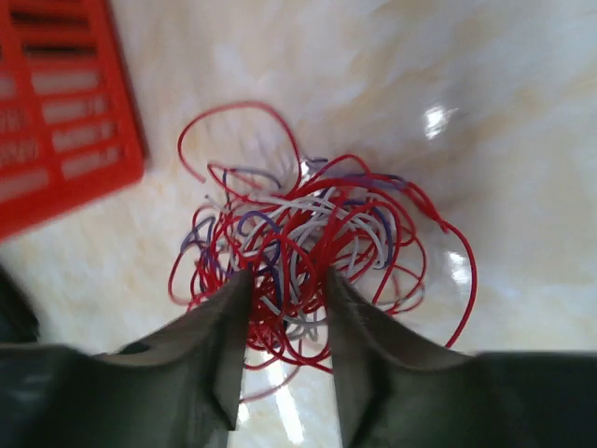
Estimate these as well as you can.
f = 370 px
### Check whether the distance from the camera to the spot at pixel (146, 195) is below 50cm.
Yes.

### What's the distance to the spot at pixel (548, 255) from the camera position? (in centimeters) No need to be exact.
~14cm.

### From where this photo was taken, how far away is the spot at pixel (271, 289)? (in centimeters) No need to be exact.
~15cm.

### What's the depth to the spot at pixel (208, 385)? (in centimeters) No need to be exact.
~8cm.

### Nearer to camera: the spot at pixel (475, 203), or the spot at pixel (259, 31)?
The spot at pixel (475, 203).

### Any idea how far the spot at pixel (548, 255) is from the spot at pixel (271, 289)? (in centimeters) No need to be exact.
~11cm.

